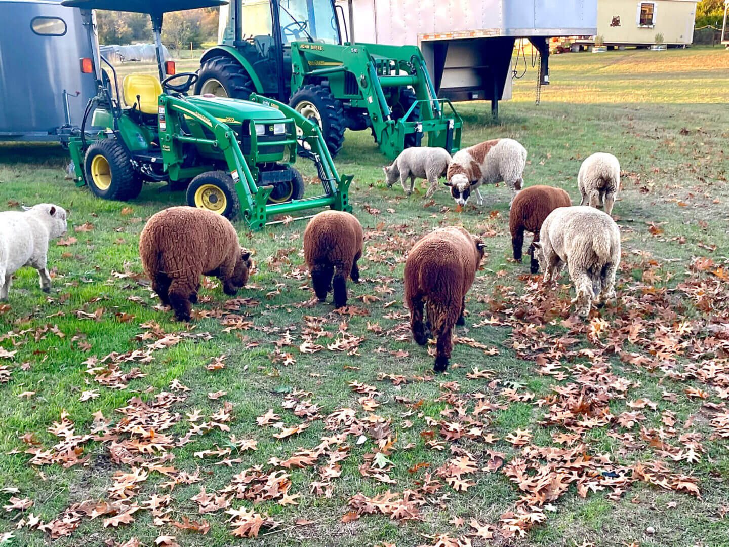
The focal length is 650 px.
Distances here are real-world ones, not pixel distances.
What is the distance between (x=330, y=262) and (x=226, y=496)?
3.20m

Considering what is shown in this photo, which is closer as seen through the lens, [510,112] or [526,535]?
[526,535]

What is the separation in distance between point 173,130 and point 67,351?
16.7 ft

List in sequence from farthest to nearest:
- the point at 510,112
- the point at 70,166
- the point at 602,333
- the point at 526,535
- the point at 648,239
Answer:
the point at 510,112
the point at 70,166
the point at 648,239
the point at 602,333
the point at 526,535

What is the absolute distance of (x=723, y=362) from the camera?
5.52 meters

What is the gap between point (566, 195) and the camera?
27.2 ft

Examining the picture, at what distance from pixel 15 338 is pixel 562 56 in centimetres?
4762

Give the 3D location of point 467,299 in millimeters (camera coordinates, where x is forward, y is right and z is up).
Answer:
(7203, 1139, -284)

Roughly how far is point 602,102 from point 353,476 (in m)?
24.0

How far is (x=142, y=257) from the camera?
6.26 meters

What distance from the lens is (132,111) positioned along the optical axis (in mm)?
10820

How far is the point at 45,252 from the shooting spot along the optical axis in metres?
7.05

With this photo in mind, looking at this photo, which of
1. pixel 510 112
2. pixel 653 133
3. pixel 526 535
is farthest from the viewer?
pixel 510 112

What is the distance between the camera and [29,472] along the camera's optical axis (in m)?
4.12

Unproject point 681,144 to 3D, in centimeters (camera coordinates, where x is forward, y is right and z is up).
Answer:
(1691, 827, 336)

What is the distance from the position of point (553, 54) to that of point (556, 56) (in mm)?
1314

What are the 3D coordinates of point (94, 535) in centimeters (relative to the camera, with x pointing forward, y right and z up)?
(363, -151, -147)

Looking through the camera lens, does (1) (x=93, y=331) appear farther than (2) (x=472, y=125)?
No

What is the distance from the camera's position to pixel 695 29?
52.0 m

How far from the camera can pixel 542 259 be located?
7492 mm

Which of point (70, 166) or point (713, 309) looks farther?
point (70, 166)

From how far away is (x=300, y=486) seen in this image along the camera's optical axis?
405cm

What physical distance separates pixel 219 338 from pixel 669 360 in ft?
13.3
